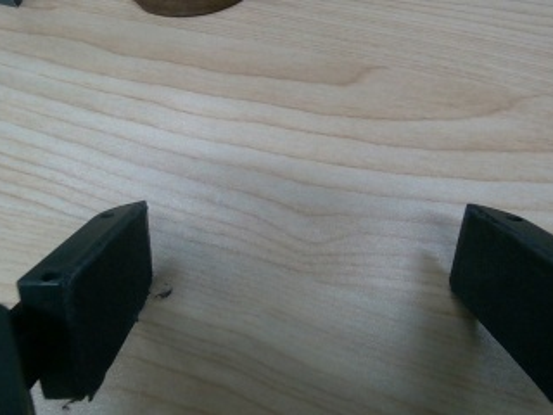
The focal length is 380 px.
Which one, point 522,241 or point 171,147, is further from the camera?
point 171,147

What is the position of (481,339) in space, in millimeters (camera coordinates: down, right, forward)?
(34, 52, 97)

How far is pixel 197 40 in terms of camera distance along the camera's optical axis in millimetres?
146

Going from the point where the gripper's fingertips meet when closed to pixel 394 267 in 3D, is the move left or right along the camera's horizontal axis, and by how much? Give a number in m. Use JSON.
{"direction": "right", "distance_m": 0.028}

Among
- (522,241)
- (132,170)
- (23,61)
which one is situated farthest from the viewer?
(23,61)

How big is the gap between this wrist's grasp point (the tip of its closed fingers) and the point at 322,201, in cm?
1.2

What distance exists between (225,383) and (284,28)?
0.129 m

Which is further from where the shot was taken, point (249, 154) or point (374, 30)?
point (374, 30)

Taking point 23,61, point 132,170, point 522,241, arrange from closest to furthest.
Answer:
point 522,241 → point 132,170 → point 23,61

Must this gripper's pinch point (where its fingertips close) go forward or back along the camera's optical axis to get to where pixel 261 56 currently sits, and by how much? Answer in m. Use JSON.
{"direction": "forward", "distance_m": 0.030}

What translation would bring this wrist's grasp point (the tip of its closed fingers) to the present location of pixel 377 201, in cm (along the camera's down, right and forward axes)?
(-0.8, 2.6, 0.2)

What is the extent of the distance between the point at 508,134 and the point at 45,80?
16.5 centimetres

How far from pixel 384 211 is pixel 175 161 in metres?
0.067

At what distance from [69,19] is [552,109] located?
186 millimetres

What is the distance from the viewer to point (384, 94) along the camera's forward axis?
0.441ft

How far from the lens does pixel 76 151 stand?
0.122 m

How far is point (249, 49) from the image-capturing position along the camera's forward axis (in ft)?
0.472

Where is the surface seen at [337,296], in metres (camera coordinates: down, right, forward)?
(0.024, 0.016, 0.102)

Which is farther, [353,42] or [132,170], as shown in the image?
[353,42]

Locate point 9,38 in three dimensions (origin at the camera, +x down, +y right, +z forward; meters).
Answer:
(-0.067, -0.107, 0.145)

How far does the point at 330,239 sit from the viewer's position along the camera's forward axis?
0.109m

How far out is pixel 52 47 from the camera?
0.470ft

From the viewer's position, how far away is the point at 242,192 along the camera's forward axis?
0.115 meters

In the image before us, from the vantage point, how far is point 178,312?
0.325 feet

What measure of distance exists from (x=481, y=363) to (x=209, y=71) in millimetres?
125

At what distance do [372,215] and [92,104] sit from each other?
0.103m

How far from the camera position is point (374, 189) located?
0.383 feet
